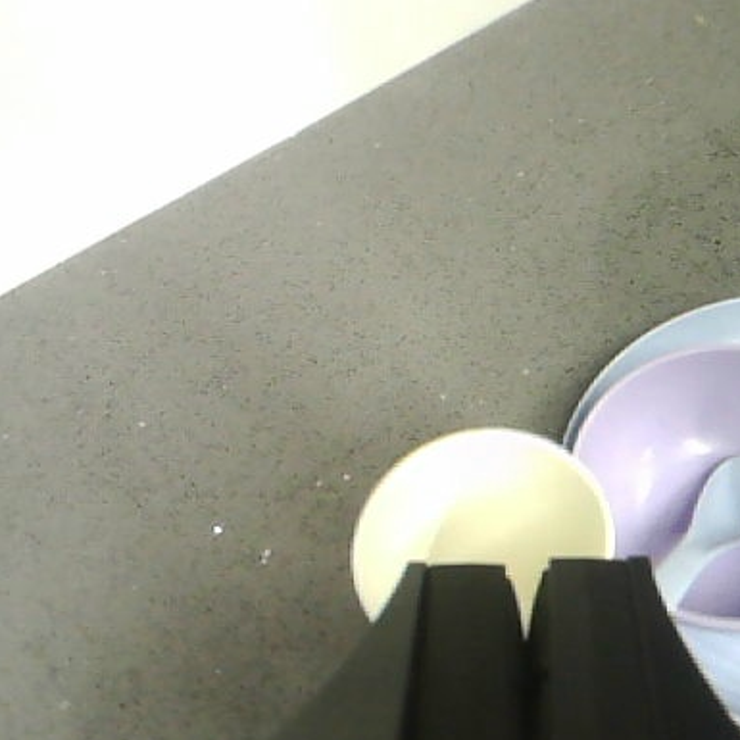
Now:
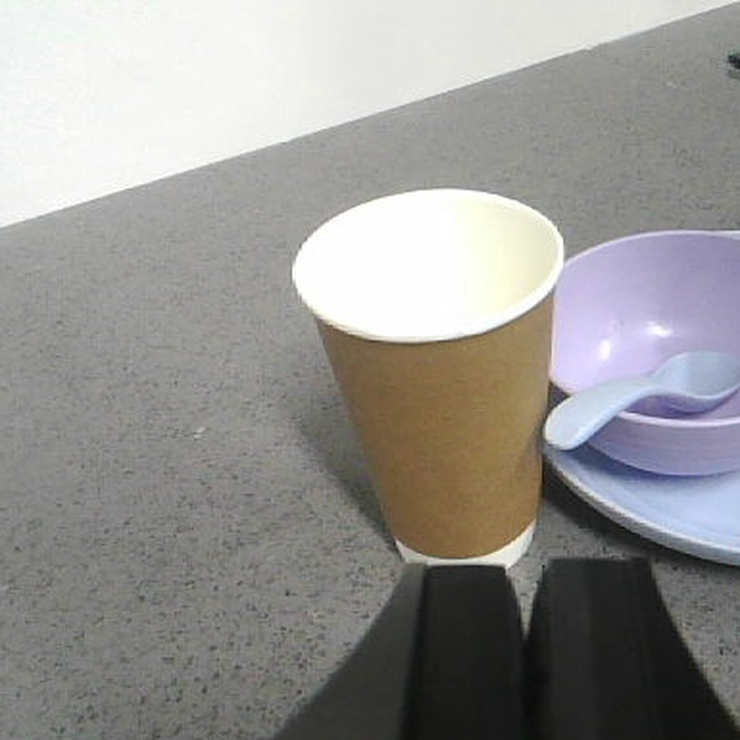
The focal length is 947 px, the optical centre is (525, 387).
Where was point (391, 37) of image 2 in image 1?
[389, 4]
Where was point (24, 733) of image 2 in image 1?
out of view
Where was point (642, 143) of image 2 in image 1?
[672, 120]
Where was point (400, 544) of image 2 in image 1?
hidden
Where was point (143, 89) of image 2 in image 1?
[138, 122]
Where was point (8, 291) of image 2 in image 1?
[50, 373]
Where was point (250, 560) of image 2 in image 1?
hidden
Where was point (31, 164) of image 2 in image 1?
[40, 219]
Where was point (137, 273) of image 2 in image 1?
[171, 343]
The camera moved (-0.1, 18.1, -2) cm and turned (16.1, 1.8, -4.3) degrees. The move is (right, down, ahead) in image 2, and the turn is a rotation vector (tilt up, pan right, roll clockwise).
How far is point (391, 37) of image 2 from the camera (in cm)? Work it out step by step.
Same point in image 1: (389, 4)
Lens distortion: small
Corrected for the turn = (389, 4) rotated by (-16.1, -1.8, 4.3) degrees = (387, 278)
Disparity in y = 278 - 37 = 241 px
Pixels from centre = 278 - 387 = -109 px
Depth = (focal length * move down - pixels from centre * move ahead) / disparity = (947 * 18.1 - (-109) * (-2)) / 241 = (17140.7 - 218) / 241 = 16922.7 / 241 = 70.2 cm
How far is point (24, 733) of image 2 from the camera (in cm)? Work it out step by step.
Same point in image 1: out of view, so can't triangulate
Depth by eye ~ 33.3 cm
